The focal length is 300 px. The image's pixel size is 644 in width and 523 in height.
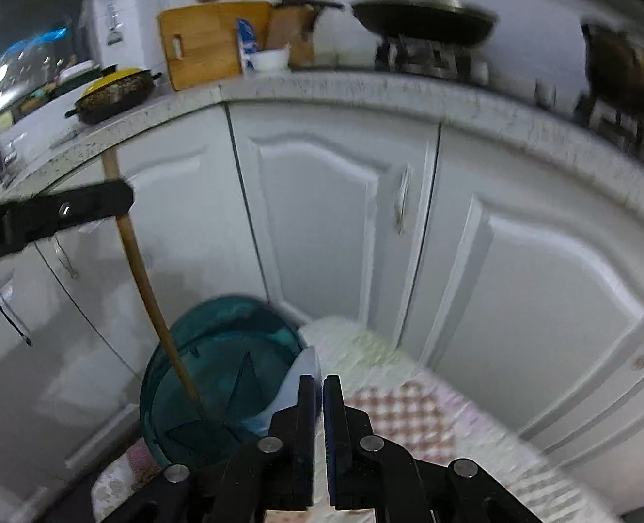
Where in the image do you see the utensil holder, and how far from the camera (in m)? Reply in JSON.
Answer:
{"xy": [218, 377], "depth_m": 0.193}

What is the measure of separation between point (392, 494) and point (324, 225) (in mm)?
540

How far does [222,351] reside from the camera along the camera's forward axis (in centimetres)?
20.3

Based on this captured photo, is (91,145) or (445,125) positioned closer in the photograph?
(445,125)

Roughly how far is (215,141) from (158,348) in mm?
529

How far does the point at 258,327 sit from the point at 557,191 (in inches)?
13.59

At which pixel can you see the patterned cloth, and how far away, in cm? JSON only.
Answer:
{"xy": [407, 426], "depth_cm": 24.4}

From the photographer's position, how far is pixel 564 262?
0.937ft

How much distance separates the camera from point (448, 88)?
270 mm

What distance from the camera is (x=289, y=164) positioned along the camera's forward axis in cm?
54.5

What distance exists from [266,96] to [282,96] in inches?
1.51

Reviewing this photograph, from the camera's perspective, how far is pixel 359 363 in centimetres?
30.4

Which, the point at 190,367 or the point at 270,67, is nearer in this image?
the point at 190,367

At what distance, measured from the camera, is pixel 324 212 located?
554 mm

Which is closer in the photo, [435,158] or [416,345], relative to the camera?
[435,158]

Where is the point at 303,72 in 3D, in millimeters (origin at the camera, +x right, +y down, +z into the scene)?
(-26, -308, 412)

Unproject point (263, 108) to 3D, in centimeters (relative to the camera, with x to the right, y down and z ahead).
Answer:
(-10.4, -29.0, 49.9)

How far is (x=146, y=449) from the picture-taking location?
225mm

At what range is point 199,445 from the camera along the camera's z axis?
0.153 m
